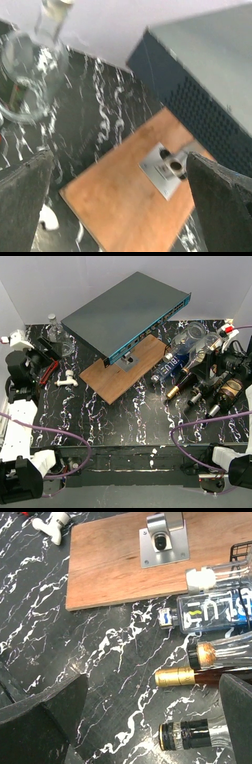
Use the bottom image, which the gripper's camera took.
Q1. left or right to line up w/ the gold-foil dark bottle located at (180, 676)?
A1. right

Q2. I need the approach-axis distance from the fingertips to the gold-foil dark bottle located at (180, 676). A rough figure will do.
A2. ~5 in

